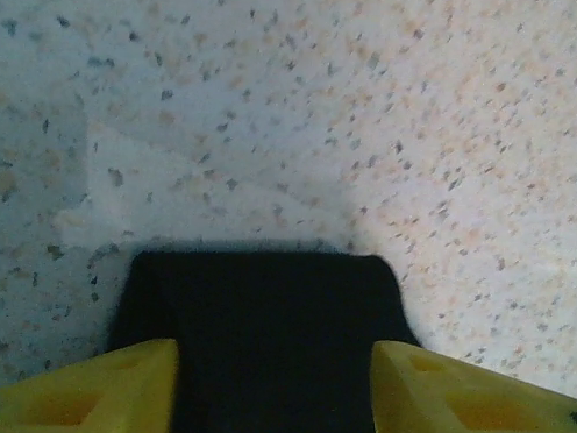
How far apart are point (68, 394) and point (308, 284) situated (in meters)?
0.055

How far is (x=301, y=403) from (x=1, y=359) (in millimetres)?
60

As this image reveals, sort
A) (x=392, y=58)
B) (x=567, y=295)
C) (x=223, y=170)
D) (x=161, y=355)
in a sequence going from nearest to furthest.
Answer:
(x=161, y=355) → (x=223, y=170) → (x=392, y=58) → (x=567, y=295)

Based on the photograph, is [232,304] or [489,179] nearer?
[232,304]

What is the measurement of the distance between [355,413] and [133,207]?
0.066 metres

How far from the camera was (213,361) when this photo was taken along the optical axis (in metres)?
0.090

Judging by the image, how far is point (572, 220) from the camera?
0.603 feet

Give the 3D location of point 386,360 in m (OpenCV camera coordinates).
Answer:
(0.018, 0.026, 0.083)

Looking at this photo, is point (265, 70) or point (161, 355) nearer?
point (161, 355)

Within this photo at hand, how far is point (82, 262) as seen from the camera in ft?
0.293

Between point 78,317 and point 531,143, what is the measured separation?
155 millimetres

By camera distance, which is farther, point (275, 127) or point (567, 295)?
point (567, 295)

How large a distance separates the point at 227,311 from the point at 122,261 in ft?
0.079

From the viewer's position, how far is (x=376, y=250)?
0.428 ft

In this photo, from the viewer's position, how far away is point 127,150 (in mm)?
91

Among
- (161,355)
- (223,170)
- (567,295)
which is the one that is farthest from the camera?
(567,295)

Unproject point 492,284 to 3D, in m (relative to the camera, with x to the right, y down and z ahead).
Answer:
(0.071, 0.024, 0.161)

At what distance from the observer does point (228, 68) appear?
10.0 centimetres

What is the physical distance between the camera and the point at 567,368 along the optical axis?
0.637ft

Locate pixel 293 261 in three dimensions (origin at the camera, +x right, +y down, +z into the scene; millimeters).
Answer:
(1, 11, 108)

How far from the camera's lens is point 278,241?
113mm

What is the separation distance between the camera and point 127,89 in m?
0.090
